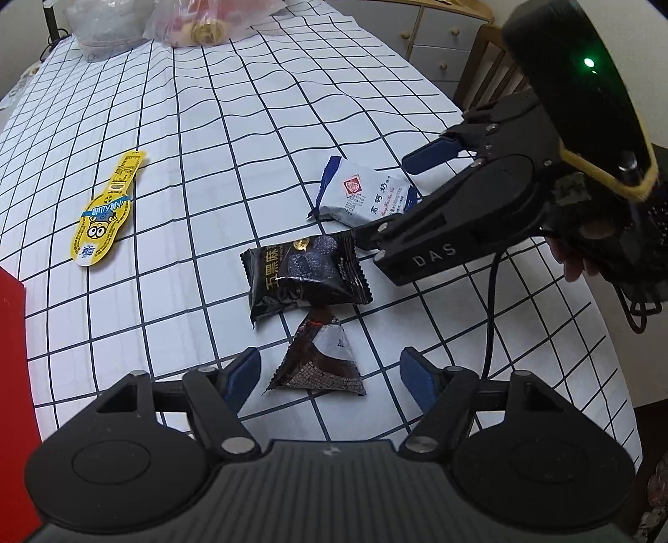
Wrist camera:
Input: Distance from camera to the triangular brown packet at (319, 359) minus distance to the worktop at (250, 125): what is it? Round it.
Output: Roughly -13 cm
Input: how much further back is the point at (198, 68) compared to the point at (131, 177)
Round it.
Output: Roughly 10 cm
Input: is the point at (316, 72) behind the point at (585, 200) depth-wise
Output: Yes
